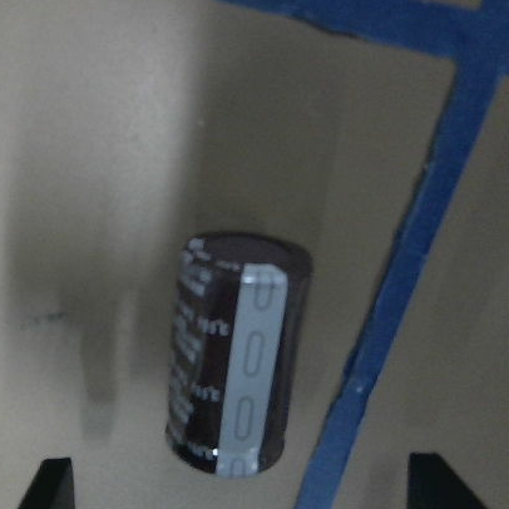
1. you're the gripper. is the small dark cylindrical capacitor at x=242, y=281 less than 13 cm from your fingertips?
yes
